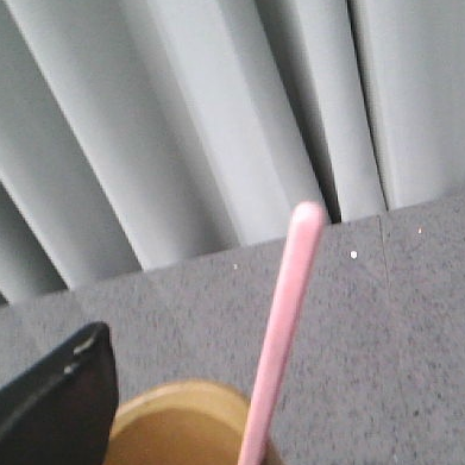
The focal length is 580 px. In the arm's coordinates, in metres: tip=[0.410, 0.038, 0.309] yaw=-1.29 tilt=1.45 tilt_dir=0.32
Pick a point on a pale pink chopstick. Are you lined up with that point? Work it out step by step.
Pale pink chopstick: at (308, 218)
Going straight down, the gripper lands: below the picture
Error right in the picture ≈ 0.007 m
Error up in the picture ≈ 0.023 m
Picture right, in the arm's axes = (cos(yaw), sin(yaw)) = (cos(-1.29), sin(-1.29)) = (0.277, -0.961)
Picture up, in the arm's axes = (-sin(yaw), cos(yaw)) = (0.961, 0.277)
Move = error right × picture right + error up × picture up = 0.007 × (0.277, -0.961) + 0.023 × (0.961, 0.277) = (0.024, 0.000) m
Goal = tip + move = (0.410, 0.038) + (0.024, 0.000) = (0.434, 0.038) m
Distance to move = √(0.024² + 0.000²) = 0.024 m
Lined up (within 0.02 m)? 0.024 ≥ 0.02, so no
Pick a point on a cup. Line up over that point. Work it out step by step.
Cup: at (174, 435)
Going straight down, the gripper lands: below the picture
Error right in the picture ≈ -0.083 m
Error up in the picture ≈ 0.068 m
Picture right, in the arm's axes = (cos(yaw), sin(yaw)) = (cos(-1.29), sin(-1.29)) = (0.277, -0.961)
Picture up, in the arm's axes = (-sin(yaw), cos(yaw)) = (0.961, 0.277)
Move = error right × picture right + error up × picture up = -0.083 × (0.277, -0.961) + 0.068 × (0.961, 0.277) = (0.042, 0.099) m
Goal = tip + move = (0.410, 0.038) + (0.042, 0.099) = (0.452, 0.137) m
Distance to move = √(0.042² + 0.099²) = 0.108 m
Already lined up (within 0.02 m)? 0.108 ≥ 0.02, so no
